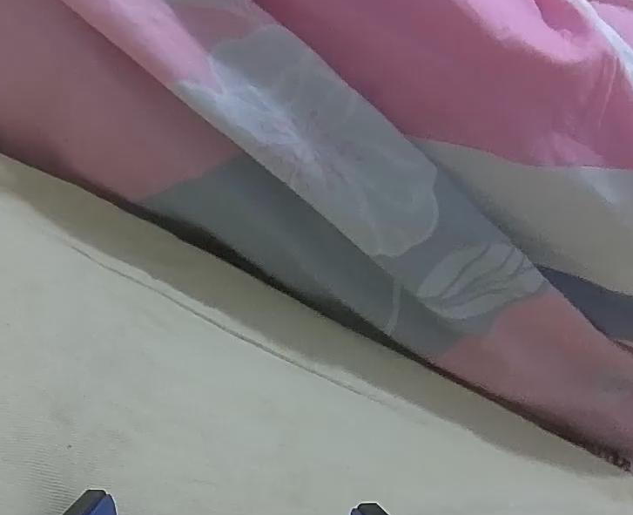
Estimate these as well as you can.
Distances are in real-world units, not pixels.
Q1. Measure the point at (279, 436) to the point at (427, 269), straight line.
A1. ~117 millimetres

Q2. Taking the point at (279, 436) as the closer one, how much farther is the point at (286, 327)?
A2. ~73 millimetres

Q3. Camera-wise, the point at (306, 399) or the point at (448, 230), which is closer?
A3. the point at (306, 399)

